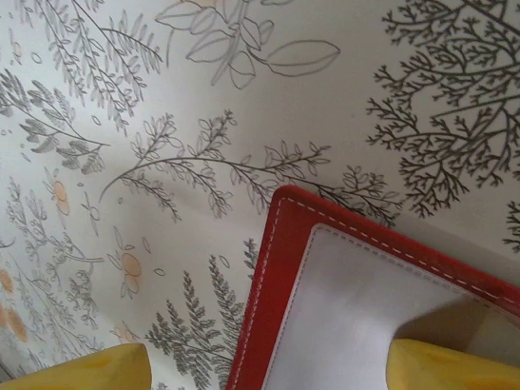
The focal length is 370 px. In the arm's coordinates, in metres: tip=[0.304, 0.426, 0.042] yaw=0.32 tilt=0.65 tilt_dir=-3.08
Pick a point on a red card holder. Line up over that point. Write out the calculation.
Red card holder: at (296, 209)
Going straight down, the gripper lands at: (313, 317)
Offset right in the image ≈ -0.006 m
Offset up in the image ≈ 0.033 m
Image right, in the arm's axes = (cos(yaw), sin(yaw)) = (cos(0.32), sin(0.32)) = (0.949, 0.315)
Image up, in the arm's axes = (-sin(yaw), cos(yaw)) = (-0.315, 0.949)
Move = offset right × image right + offset up × image up = -0.006 × (0.949, 0.315) + 0.033 × (-0.315, 0.949) = (-0.016, 0.029) m
Goal = tip + move = (0.304, 0.426) + (-0.016, 0.029) = (0.288, 0.455) m
Distance to move = √((-0.016)² + 0.029²) = 0.033 m
Lined up before moving (within 0.02 m)? 0.033 ≥ 0.02, so no
